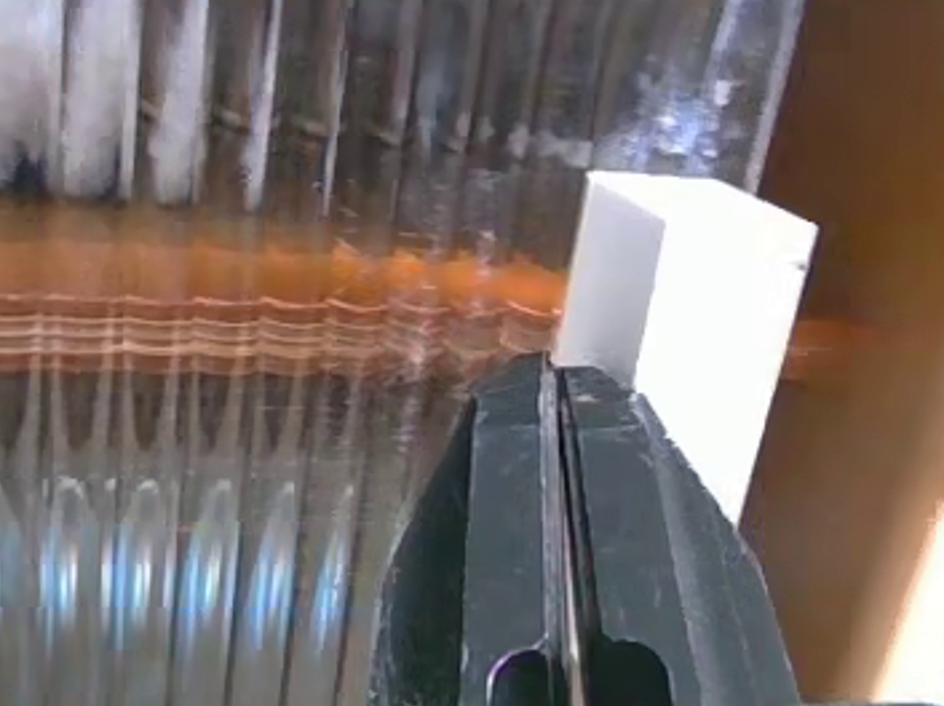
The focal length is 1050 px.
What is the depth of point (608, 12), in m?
0.161
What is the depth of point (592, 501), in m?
0.081
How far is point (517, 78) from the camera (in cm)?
16.2
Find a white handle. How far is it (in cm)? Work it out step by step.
Position in the image: (688, 322)
Edge pixels: (565, 311), (781, 365)
Apparent span = √((781 − 565)² + (365 − 311)²) = 223 px
Real span ≈ 2.5 cm
Distance = focal length × real span / apparent span = 1050 × 2.5 / 223 = 11.8 cm
